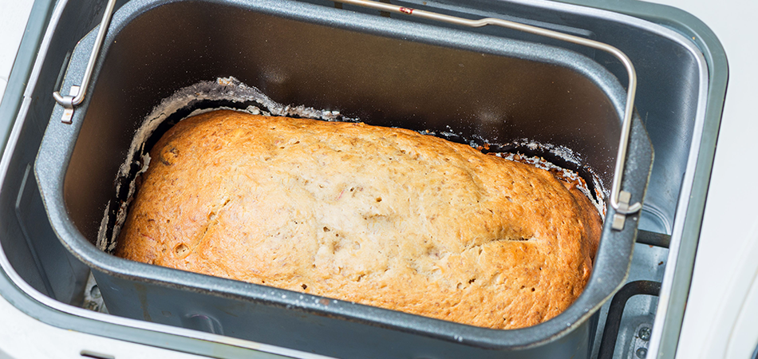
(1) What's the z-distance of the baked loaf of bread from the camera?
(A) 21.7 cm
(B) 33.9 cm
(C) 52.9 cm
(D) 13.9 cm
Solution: B
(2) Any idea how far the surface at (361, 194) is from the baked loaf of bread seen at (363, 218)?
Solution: 1.1 cm.
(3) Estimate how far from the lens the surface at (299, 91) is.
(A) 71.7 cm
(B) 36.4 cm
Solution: B
